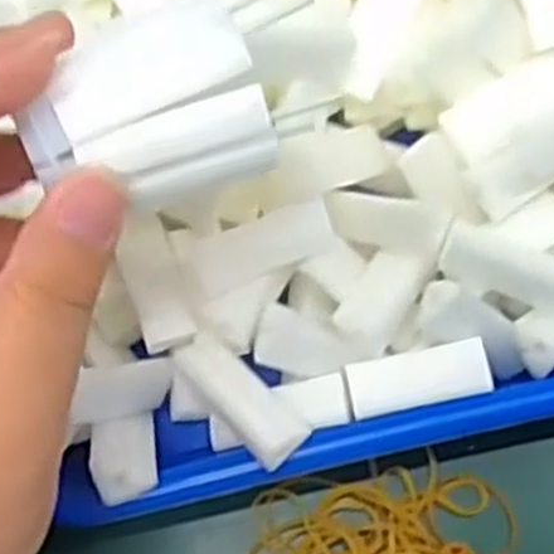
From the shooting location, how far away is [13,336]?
21.6cm

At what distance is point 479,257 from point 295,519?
10.6 centimetres

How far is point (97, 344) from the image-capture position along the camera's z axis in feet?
1.09

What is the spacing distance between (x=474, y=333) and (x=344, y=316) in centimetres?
4.3

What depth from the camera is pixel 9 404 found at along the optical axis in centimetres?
21.5

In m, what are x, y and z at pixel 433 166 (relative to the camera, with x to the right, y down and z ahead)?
(0.052, -0.036, 0.333)

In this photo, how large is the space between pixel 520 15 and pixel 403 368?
117mm

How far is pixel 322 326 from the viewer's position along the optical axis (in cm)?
31.5

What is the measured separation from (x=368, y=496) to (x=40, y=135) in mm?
170

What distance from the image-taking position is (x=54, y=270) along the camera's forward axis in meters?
0.22

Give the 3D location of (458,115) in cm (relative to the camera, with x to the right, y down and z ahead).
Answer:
(5.9, -5.2, 32.6)

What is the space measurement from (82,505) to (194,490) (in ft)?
0.11

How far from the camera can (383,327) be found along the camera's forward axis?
12.48 inches

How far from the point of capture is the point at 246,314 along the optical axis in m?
0.32

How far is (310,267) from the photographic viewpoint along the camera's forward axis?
0.33 metres

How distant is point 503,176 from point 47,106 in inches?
6.18

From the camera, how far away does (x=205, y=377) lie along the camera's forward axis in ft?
1.00

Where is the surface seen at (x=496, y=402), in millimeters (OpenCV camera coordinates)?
(70, 40, 314)
